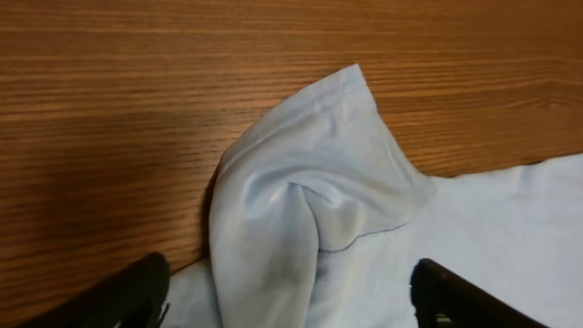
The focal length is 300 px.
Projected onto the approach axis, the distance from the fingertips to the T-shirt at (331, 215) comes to 8 centimetres.
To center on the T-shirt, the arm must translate right.
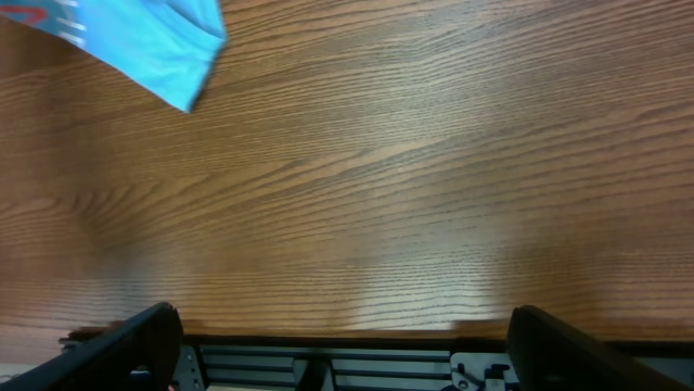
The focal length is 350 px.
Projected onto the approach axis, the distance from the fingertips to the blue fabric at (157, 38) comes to 34 centimetres.
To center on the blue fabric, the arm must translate left.
